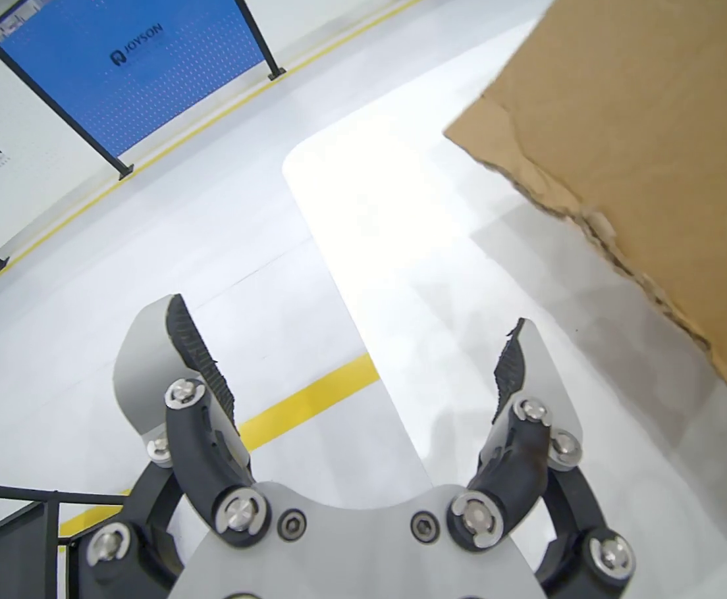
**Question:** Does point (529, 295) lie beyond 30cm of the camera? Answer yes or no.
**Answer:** No.

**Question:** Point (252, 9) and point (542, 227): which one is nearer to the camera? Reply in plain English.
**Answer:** Pretty sure it's point (542, 227).

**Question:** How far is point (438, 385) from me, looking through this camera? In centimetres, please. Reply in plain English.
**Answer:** The depth is 19.5cm.

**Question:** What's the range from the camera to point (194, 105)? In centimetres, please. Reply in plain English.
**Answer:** It's roughly 233.6cm from the lens.

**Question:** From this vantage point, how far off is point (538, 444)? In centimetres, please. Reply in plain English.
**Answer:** I'd estimate 7.7cm.

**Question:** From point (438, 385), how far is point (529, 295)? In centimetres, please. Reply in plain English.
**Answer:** Close to 8.5cm.

